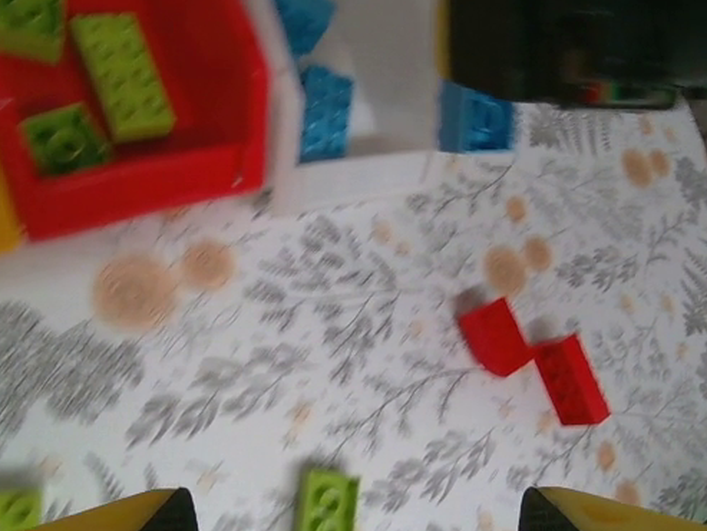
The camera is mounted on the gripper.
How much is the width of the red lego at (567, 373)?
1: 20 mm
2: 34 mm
2
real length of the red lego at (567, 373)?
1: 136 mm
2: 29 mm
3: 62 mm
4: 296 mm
3
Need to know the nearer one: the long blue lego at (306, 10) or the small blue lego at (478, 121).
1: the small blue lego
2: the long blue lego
1
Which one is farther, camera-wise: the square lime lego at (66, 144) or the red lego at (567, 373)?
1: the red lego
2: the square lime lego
1
